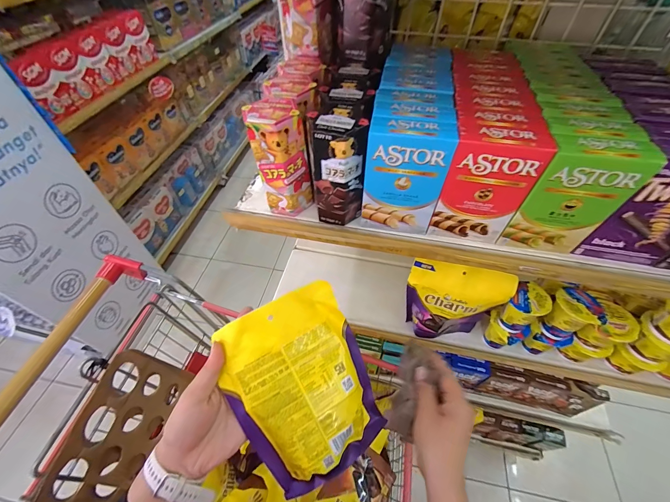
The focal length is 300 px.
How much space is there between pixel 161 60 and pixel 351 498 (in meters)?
1.93

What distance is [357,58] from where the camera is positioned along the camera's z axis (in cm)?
41.3

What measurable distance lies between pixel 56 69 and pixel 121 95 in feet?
0.83

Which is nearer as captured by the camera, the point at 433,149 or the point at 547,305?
the point at 433,149

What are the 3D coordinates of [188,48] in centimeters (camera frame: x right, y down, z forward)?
(-80.6, -111.4, 162.3)

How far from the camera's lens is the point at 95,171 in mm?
1238

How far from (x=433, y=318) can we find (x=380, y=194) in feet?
0.99

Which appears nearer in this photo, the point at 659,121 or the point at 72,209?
the point at 659,121

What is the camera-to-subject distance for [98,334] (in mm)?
1269

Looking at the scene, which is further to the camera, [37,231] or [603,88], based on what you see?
[37,231]

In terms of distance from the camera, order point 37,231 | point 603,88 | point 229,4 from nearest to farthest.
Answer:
point 603,88 → point 37,231 → point 229,4

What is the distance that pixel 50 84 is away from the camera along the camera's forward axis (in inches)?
40.55

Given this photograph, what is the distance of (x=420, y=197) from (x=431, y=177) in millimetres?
29

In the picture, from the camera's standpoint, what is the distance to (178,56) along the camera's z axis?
1570mm

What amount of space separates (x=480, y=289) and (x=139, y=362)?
2.024 ft

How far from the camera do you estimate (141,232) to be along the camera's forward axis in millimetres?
1491

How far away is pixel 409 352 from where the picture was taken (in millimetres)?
412

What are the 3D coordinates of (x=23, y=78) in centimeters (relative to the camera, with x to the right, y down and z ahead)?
(-100.3, -55.5, 95.2)

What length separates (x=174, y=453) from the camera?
29.3cm

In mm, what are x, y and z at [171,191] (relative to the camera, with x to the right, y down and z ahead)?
(-946, -348, 1711)

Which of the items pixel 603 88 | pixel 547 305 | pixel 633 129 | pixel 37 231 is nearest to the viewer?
pixel 633 129

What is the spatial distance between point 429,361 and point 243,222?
31.8 cm

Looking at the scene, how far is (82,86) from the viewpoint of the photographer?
113.8 centimetres
